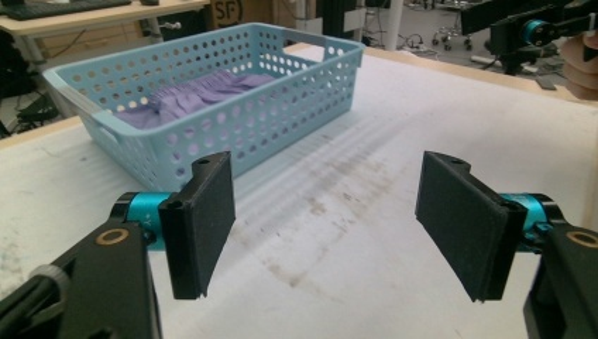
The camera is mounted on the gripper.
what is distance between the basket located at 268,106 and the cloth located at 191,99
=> 0.139 m
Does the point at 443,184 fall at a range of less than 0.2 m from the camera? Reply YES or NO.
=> YES
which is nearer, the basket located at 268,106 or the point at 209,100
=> The basket located at 268,106
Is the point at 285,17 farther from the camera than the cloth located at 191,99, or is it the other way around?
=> The point at 285,17
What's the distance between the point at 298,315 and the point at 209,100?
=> 0.291 m
